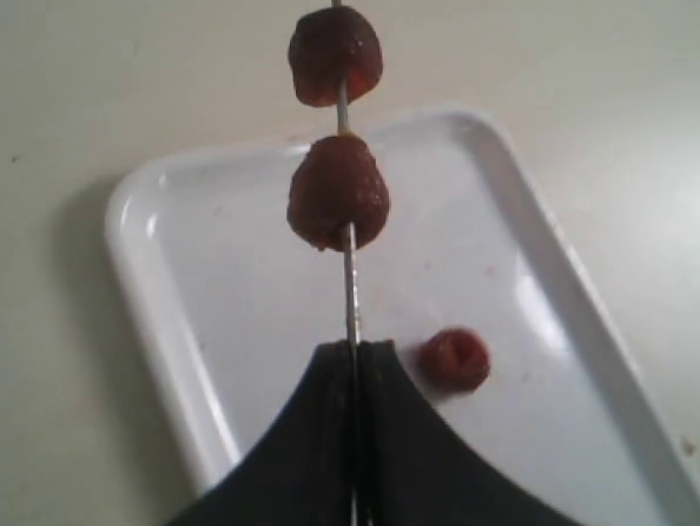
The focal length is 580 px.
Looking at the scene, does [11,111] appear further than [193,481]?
Yes

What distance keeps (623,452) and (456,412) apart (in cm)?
8.4

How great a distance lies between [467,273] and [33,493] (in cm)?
18.5

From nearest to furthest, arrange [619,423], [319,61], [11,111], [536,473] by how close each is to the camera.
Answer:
[319,61] < [11,111] < [536,473] < [619,423]

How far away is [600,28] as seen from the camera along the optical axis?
1.217 feet

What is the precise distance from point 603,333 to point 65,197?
9.47 inches

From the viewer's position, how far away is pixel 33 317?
0.200m

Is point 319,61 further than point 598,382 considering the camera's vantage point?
No

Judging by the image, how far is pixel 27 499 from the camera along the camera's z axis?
0.184m

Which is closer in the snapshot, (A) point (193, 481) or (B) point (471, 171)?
(A) point (193, 481)

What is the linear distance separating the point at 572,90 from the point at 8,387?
317 mm

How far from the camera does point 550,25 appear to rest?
0.354 meters

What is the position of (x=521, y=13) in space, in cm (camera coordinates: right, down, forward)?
(10.4, -15.1, 34.8)

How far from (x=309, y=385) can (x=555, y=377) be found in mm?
197

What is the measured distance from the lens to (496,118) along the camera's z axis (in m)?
0.310

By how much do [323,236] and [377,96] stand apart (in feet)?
0.607

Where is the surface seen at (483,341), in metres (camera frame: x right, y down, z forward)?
(0.059, 0.034, 0.258)

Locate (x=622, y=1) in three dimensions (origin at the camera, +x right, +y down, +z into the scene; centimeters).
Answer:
(18.6, -17.8, 39.1)

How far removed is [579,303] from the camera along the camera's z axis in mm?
280

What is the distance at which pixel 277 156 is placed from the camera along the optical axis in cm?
24.6

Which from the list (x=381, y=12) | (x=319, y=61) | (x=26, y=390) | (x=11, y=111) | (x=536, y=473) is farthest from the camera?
(x=381, y=12)

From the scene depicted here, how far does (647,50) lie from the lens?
381 millimetres

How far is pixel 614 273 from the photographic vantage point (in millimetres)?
302
